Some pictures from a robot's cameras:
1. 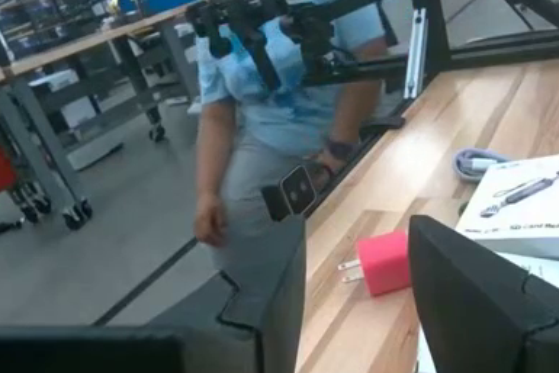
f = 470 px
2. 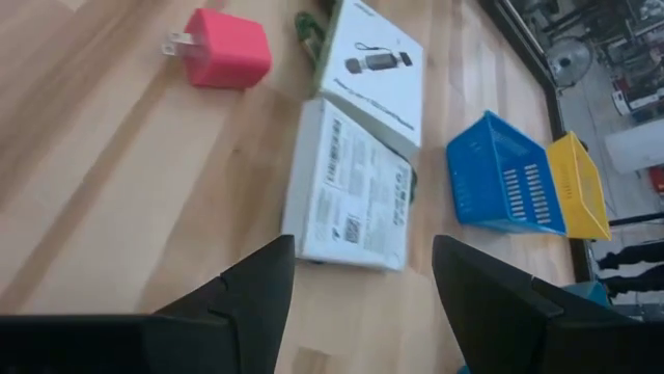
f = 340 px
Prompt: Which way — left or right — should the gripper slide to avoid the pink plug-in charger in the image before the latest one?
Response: left

